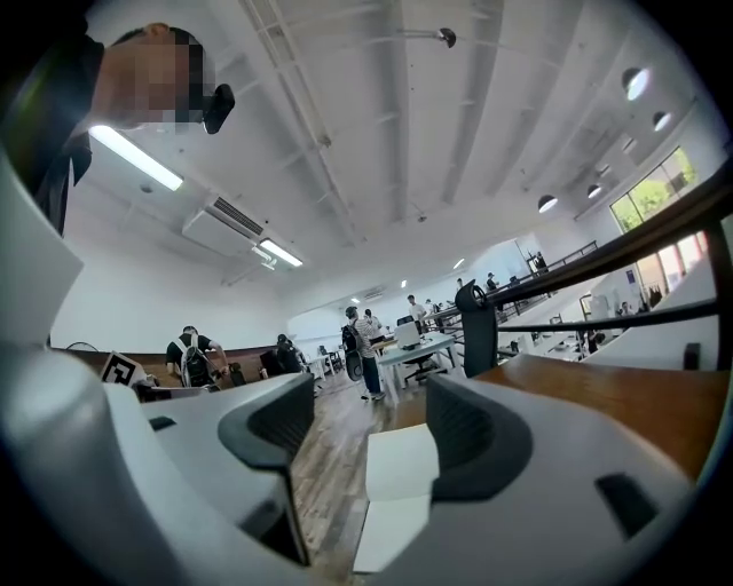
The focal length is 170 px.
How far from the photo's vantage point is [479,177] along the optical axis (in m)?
3.30

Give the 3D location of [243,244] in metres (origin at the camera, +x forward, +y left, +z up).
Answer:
(2.215, 1.820, 0.714)

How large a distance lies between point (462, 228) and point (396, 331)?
3782 mm

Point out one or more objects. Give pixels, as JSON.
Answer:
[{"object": "notebook", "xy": [394, 480]}]

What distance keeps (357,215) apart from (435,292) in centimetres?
309.9

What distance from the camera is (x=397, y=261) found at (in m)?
4.28

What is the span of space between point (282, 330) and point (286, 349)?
137.0 cm

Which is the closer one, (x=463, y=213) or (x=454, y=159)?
(x=454, y=159)

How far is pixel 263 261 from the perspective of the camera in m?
2.83

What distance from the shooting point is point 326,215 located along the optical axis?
3.22 m

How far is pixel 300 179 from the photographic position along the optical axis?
7.446 feet

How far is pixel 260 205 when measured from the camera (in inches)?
93.18

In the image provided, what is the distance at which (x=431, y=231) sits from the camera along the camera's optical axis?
4.22m

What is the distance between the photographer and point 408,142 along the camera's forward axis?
82.91 inches

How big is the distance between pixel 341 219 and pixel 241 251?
194.5 centimetres

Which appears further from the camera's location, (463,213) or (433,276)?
(433,276)

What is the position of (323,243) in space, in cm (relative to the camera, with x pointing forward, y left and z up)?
(397.8, 100.2, 117.2)

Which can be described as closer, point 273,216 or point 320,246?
point 273,216
